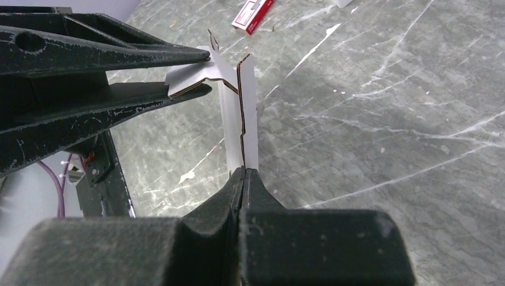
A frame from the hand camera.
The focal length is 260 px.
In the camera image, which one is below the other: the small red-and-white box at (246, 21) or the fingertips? The fingertips
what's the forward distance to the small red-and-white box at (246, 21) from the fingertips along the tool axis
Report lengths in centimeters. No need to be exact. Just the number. 33
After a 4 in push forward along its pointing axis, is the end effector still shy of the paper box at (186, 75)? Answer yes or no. No
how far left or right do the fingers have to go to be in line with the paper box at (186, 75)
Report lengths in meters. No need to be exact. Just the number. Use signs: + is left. 0.04
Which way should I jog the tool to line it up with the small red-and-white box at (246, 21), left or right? left
